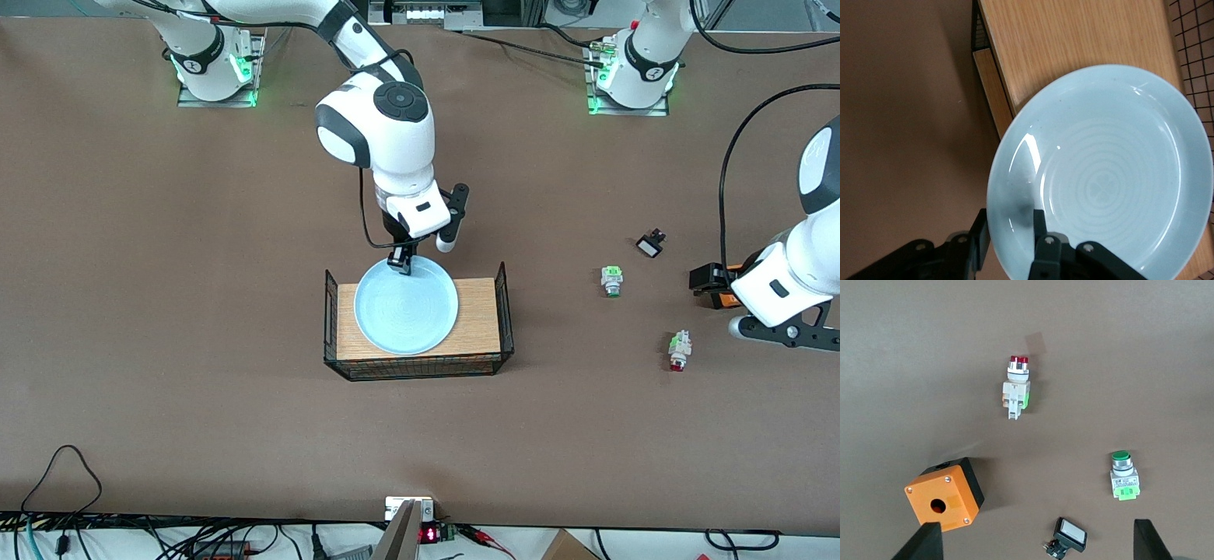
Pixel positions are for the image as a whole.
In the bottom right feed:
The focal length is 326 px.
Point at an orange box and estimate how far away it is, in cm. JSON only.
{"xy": [944, 494], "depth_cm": 42.9}
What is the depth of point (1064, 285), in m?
0.421
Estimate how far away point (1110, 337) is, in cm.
43.3
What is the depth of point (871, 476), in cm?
50.1
